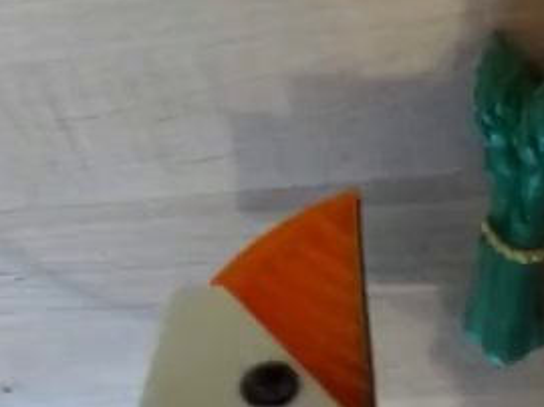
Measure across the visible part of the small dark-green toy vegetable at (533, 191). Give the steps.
True size ≈ 8.4 cm
Edges: (526, 356), (539, 66)
Size in the image = √((539 - 526)² + (356 - 66)²) = 290 px
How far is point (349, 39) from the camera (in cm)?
19.4
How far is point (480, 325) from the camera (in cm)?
21.7
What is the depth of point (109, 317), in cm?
24.3
